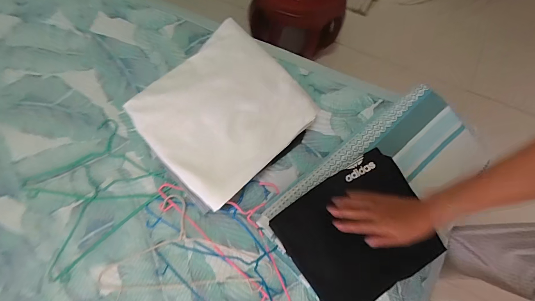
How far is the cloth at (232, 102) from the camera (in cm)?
62.4
